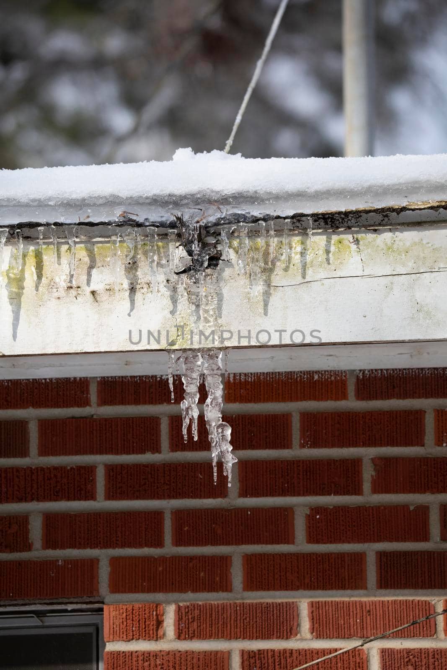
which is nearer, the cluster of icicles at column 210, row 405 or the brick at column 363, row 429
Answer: It's the cluster of icicles.
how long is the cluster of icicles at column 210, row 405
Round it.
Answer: It's 7 inches long.
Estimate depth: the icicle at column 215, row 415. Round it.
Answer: The icicle at column 215, row 415 sits about 34 inches away.
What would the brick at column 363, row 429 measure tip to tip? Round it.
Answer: close to 8 inches
